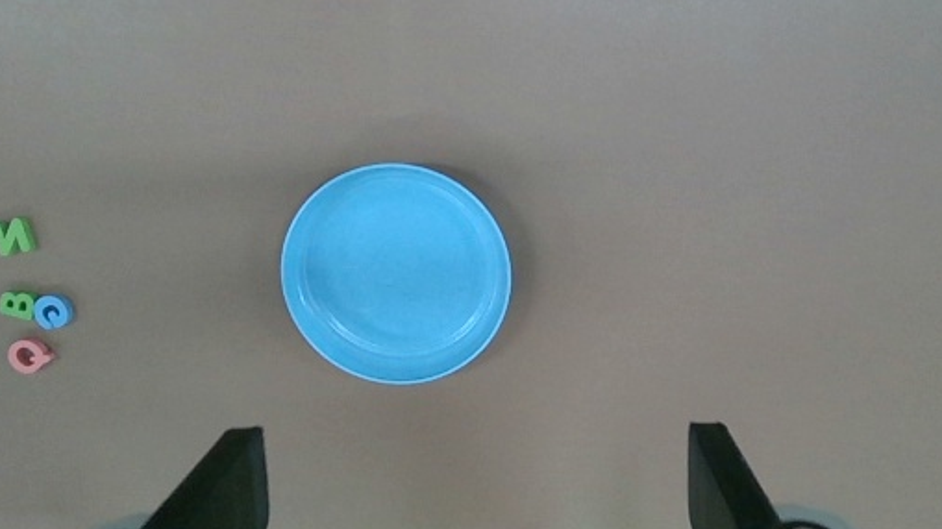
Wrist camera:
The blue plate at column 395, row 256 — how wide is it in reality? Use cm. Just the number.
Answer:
19.6
